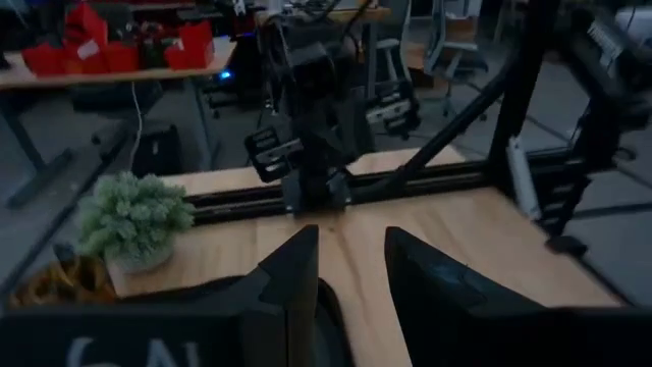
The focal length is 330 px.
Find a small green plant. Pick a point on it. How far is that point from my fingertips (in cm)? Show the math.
Where the fingertips would meet: pixel (358, 244), depth ≈ 11.0 cm
Small green plant: pixel (134, 212), depth ≈ 44.8 cm
Forward = object depth − fingertip depth = 44.8 − 11.0 = 33.8 cm
Right of the fingertips ≈ -27.5 cm
Down from the fingertips ≈ 1.6 cm
Distance = √(forward² + right² + down²) = √(33.8² + (-27.5)² + 1.6²) = 43.6 cm
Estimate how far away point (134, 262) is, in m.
0.471
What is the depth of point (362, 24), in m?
2.037
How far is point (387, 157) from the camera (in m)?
0.760
